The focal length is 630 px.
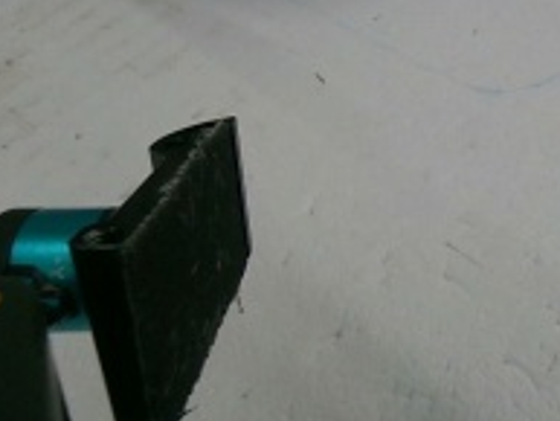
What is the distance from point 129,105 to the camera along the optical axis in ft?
0.75

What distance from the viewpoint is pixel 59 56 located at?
24.8cm

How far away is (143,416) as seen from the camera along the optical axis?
8.2 centimetres

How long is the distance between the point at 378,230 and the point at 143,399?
0.386 ft

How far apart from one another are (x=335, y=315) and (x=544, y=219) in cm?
7.2

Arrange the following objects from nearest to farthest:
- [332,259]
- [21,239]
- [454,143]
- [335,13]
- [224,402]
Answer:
[21,239], [224,402], [332,259], [454,143], [335,13]

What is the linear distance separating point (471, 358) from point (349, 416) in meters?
0.04

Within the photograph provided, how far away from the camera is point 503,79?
225mm

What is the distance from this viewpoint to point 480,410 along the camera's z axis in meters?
0.15

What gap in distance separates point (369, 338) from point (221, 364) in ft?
0.13

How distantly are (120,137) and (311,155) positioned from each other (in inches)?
2.47

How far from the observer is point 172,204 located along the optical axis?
0.289 feet

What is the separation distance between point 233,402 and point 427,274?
6.2 centimetres

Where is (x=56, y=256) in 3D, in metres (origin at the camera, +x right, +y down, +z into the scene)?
(-0.027, 0.006, 0.086)

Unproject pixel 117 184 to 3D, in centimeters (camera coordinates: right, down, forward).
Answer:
(-4.8, -0.8, 20.8)

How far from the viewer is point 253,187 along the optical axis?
0.665 ft

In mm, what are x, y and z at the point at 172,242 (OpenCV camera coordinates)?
(-14, 4, 88)

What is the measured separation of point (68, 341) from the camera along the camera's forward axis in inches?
6.96

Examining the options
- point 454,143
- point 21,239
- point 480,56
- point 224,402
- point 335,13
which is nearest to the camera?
point 21,239

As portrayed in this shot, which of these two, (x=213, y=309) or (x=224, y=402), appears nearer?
(x=213, y=309)

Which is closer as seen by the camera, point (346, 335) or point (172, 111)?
point (346, 335)

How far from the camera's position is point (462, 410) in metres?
0.15

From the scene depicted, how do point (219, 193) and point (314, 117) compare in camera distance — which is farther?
point (314, 117)
